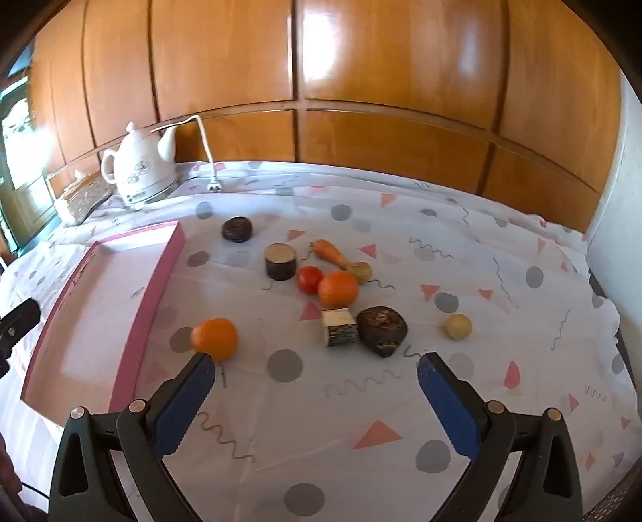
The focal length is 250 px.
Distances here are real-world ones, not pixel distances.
(1) What is the direct line distance between the point at (271, 310) and the point at (351, 229)?
Solution: 17.6 cm.
(2) Looking at this photo, what's the depth of the point at (351, 229)?
Solution: 35.0 cm.
(3) please estimate depth for the point at (396, 348)
Solution: 20.4 cm.
(4) Not the pixel distance, the real one: how far is the point at (401, 214) from the point at (265, 253)?
Solution: 21.9 cm.
(5) Between the point at (401, 214) and the point at (265, 253), what's closest to the camera?
Solution: The point at (265, 253).
(6) the point at (155, 132) or the point at (271, 310) nearer to camera
Solution: The point at (271, 310).
(7) Give me the direct distance from the point at (155, 132) to the point at (460, 165).
Solution: 66.0 cm.
(8) What is the depth value of the point at (460, 165)?
Solution: 39.0 cm.
